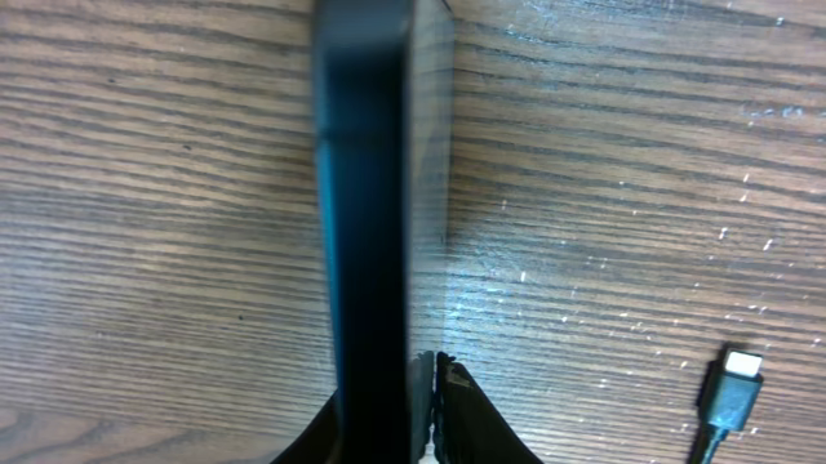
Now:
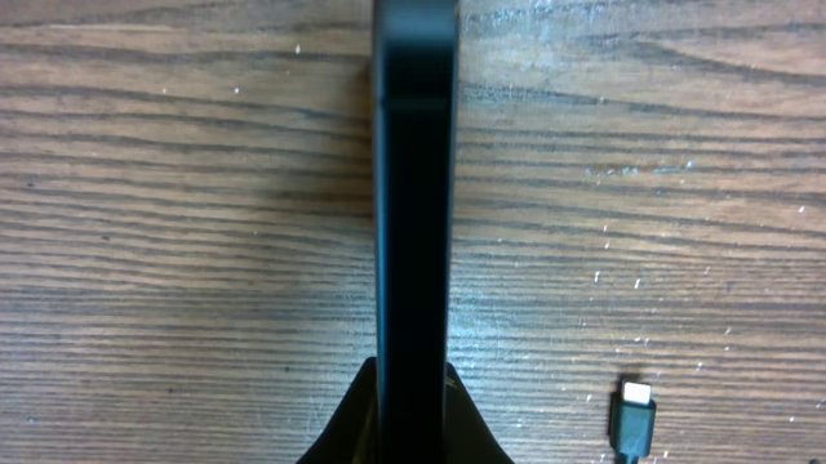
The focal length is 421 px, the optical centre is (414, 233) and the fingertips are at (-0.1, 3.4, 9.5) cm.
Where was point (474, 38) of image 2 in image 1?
out of view
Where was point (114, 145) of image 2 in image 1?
[204, 39]
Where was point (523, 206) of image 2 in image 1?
[656, 146]
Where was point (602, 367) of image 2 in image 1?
[705, 334]
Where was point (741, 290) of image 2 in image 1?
out of view
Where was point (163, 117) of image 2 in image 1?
[262, 10]
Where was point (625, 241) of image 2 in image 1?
[765, 195]
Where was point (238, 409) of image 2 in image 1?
[308, 343]
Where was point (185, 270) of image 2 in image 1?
[268, 189]
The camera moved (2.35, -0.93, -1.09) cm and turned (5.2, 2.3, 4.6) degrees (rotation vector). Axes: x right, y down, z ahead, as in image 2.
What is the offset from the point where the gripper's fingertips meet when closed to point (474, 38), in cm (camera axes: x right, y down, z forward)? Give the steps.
In image 1: out of view, so can't triangulate
Depth ~ 10.4 cm
Right of the camera = (x - centre x) * depth / focal length = (474 - 414) * 10.4 / 421 = 1.5 cm
Down from the camera = (y - centre y) * depth / focal length = (38 - 233) * 10.4 / 421 = -4.8 cm
Offset = (right, down, depth) - fingertips = (1.5, -4.8, 10.4) - (-0.1, 3.4, 9.5) = (1.6, -8.2, 0.9) cm
Would the fingertips close on that exact spot? no
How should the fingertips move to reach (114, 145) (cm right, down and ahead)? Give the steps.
In image 1: (204, 39)
Lens distortion: small
With the camera's turn undone = (204, 39) rotated by (-5.2, -2.3, -4.6) degrees = (177, 98)
Disparity in x = 177 - 114 = 63 px
Pixels from centre = 177 - 414 = -237 px
Depth = (focal length * move right - pixels from centre * move ahead) / disparity = (421 * 2.35 - (-237) * (-1.09)) / 63 = (989.35 - 258.33) / 63 = 731.02 / 63 = 11.6 cm
Right of the camera ~ -8.4 cm
Down from the camera ~ -2.5 cm
Offset = (right, down, depth) - fingertips = (-8.4, -2.5, 11.6) - (-0.1, 3.4, 9.5) = (-8.3, -5.9, 2.1) cm
Would the fingertips close on that exact spot? no
